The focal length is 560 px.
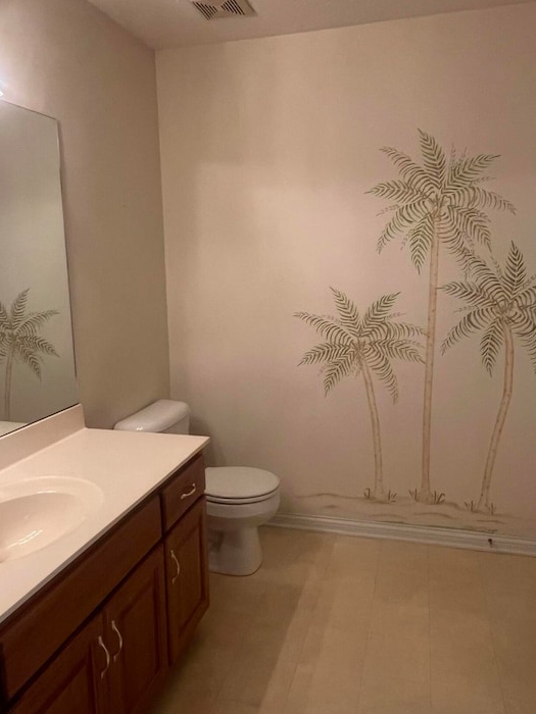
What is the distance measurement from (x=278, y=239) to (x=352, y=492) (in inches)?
54.2

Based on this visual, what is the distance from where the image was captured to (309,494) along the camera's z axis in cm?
303

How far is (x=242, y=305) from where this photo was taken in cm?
293

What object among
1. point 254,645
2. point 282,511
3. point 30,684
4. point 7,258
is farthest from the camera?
point 282,511

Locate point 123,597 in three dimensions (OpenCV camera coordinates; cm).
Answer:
(-40, 66, 151)

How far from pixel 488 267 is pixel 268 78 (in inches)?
54.7

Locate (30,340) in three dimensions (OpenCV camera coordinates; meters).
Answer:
(-0.84, -0.06, 1.94)

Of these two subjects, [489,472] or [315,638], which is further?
[489,472]

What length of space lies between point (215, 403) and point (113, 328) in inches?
32.0

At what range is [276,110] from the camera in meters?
2.73

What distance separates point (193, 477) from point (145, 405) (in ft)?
3.03

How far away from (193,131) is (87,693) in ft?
8.11

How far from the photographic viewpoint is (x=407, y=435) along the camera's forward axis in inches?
112

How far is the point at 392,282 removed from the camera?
2.72 metres

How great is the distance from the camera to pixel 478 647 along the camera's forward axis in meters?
2.16

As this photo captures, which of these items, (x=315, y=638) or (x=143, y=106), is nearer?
(x=315, y=638)

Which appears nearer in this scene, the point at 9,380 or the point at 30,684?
the point at 30,684

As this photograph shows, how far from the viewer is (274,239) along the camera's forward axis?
9.28ft

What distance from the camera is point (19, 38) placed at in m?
1.82

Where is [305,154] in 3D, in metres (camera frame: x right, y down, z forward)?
(0.18, -0.99, 2.73)

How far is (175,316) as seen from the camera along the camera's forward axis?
304 cm

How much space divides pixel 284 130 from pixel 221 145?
13.0 inches

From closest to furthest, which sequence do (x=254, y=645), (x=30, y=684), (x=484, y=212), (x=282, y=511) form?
(x=30, y=684), (x=254, y=645), (x=484, y=212), (x=282, y=511)
